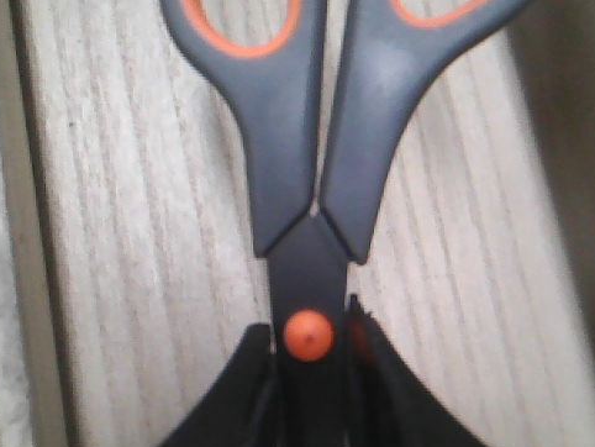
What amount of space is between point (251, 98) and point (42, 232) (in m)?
0.10

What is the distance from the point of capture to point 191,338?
0.575 ft

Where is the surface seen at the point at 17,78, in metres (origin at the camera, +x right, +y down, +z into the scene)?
(-0.078, -0.041, 0.171)

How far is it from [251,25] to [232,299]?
87mm

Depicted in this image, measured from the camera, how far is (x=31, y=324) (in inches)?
5.50

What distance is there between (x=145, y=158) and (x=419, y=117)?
0.09 m

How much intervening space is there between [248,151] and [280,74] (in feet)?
0.05

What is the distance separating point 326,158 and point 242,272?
0.09m

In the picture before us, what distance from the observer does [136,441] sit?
0.17 meters

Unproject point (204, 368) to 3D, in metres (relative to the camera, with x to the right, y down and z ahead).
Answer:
(-0.026, 0.041, 0.175)

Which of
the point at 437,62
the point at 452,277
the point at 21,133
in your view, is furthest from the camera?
the point at 452,277

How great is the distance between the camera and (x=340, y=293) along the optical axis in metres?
0.10

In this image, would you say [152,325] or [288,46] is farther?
[152,325]

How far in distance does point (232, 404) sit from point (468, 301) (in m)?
0.13

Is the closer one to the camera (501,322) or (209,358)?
(209,358)

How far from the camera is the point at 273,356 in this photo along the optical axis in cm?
10.0

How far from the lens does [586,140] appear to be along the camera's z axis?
0.673 ft

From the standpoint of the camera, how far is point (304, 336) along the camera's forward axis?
10.3 centimetres

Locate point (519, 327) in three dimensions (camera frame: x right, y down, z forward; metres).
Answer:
(0.073, 0.034, 0.202)

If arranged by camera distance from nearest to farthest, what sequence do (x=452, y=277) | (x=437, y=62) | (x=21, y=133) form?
(x=437, y=62)
(x=21, y=133)
(x=452, y=277)

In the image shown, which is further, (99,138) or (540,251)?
(540,251)

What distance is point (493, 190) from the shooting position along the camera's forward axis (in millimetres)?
209

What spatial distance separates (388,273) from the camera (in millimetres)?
195
